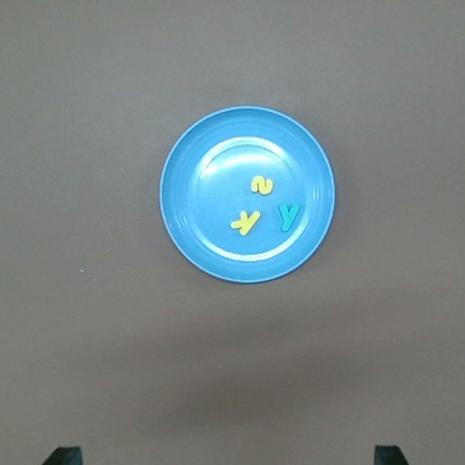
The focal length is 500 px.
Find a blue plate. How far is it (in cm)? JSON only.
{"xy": [204, 213], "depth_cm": 57.5}
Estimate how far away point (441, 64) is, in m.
0.570
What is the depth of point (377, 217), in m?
0.593
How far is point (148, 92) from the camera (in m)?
0.560
